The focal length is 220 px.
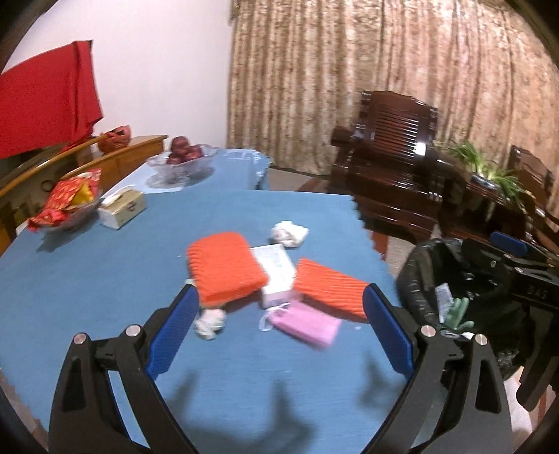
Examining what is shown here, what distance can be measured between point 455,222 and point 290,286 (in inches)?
62.80

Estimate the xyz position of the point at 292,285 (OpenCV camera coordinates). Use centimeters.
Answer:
(1.7, 7.7, 27.5)

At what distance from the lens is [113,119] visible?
1.146 meters

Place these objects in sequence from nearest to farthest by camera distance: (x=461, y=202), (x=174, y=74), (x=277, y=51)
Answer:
(x=461, y=202) → (x=174, y=74) → (x=277, y=51)

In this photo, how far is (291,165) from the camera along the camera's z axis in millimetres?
2373

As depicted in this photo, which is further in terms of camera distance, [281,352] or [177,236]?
[177,236]

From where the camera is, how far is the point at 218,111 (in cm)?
221.5

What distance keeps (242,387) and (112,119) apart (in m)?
1.874

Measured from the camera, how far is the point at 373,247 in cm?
41.4

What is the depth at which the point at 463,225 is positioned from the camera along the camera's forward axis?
1.234 metres

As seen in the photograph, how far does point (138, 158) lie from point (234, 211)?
44.47 inches

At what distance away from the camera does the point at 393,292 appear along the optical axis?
31.2cm

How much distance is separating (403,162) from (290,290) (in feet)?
5.706

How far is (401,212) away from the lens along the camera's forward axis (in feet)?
4.008

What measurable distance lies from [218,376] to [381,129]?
6.411ft

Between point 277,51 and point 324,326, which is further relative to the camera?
point 277,51

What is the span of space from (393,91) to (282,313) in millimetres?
2061

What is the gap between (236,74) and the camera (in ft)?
6.839

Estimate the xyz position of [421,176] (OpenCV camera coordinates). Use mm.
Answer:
(1091, -393, 1375)

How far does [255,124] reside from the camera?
2293mm

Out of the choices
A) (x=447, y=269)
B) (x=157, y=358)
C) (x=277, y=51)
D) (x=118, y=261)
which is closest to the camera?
(x=157, y=358)

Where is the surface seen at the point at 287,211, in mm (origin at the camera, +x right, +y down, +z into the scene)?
(20, -37, 514)

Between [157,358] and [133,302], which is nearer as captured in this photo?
[157,358]
